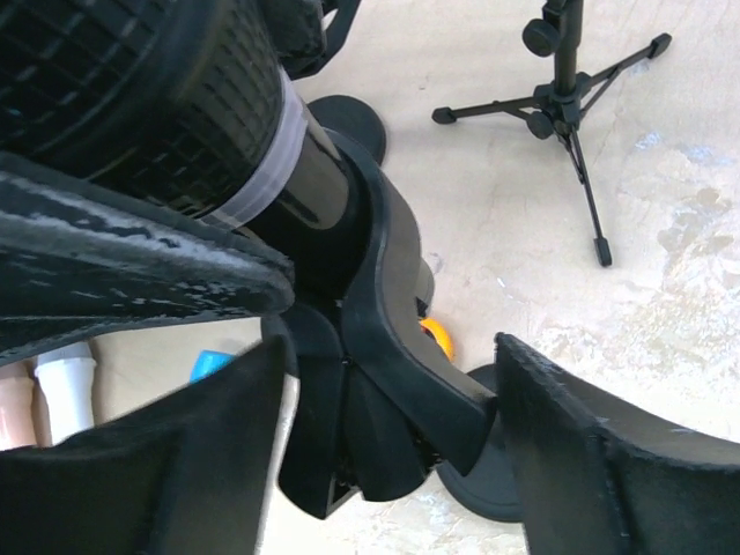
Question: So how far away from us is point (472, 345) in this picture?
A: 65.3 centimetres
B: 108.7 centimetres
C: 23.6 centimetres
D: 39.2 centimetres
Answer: D

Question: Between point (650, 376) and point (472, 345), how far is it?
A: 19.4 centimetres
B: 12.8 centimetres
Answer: B

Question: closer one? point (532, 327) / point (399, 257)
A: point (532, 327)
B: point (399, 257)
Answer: B

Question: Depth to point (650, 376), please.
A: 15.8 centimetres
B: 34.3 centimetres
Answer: B

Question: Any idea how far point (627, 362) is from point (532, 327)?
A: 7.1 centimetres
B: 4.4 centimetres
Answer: A

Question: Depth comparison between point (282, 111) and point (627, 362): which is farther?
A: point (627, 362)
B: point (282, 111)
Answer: A

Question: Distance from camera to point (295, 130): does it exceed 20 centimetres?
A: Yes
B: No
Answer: B

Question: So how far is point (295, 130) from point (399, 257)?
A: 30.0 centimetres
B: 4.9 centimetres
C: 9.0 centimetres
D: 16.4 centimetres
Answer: B

